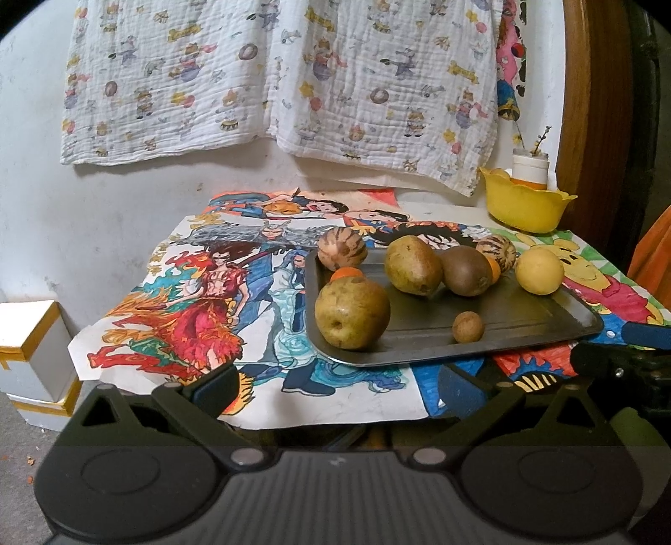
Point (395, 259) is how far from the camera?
29.3 centimeters.
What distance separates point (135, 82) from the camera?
41.6 centimeters.
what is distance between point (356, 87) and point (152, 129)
41.1 centimeters.
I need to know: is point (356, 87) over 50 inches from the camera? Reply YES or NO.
NO.
